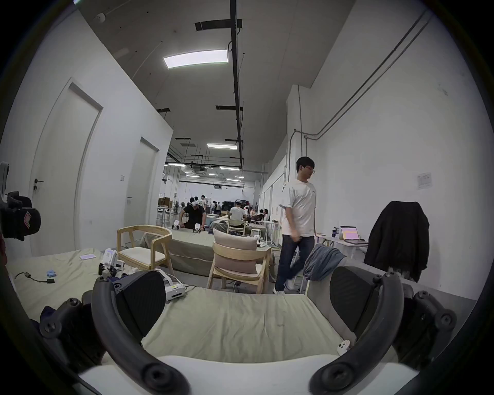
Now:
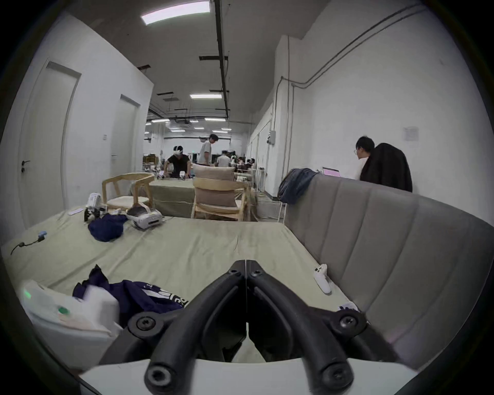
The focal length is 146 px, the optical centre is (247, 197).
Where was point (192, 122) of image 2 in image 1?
[207, 169]
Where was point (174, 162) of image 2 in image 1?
[189, 212]
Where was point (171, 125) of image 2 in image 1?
[187, 169]
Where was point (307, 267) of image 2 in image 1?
[332, 344]
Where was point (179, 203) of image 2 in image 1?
[195, 259]
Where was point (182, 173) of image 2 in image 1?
[197, 225]
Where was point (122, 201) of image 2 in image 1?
[137, 253]
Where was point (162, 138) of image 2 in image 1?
[177, 181]
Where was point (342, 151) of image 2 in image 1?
[357, 205]
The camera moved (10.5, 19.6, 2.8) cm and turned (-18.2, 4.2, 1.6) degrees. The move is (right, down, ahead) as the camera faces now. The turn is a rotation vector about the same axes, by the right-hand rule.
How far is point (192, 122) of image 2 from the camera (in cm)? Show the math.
In image 1: (207, 169)
Lens distortion: too large to triangulate
Depth ≈ 712.8 cm
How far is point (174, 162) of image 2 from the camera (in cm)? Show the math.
In image 1: (189, 212)
Lens distortion: too large to triangulate
Depth ≈ 296.2 cm
